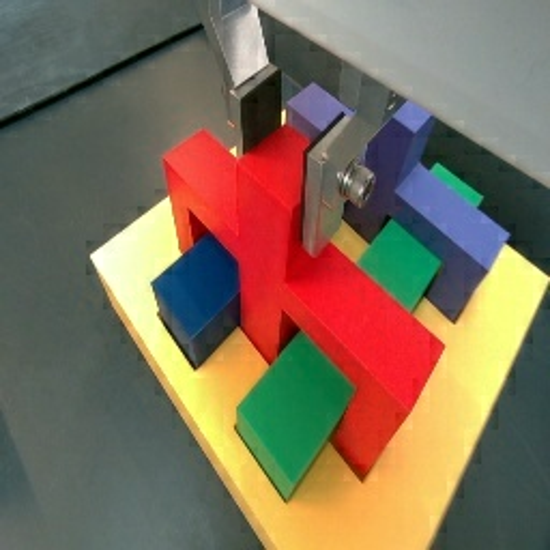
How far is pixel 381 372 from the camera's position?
132 mm

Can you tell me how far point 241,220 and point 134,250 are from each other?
10.9 cm

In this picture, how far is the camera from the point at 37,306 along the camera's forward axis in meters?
0.265

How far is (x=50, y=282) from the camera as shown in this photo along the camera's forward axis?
0.275 meters

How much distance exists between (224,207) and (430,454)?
14.9 cm

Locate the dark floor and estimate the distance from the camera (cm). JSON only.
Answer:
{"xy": [78, 310], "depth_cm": 26.6}

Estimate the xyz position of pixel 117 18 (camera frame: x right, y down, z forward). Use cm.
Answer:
(-18.5, -23.5, 40.5)

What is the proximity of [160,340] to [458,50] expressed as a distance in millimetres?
182

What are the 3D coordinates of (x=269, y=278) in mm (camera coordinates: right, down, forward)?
(0, 1, 158)

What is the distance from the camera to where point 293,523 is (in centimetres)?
16.2

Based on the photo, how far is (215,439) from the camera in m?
0.178

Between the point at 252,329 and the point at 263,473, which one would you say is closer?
the point at 263,473

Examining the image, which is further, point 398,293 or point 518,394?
point 518,394

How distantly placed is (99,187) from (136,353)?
144 mm

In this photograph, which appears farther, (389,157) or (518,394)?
(518,394)

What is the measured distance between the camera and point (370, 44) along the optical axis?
73 millimetres

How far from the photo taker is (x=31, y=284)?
273 millimetres

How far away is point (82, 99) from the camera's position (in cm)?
38.1
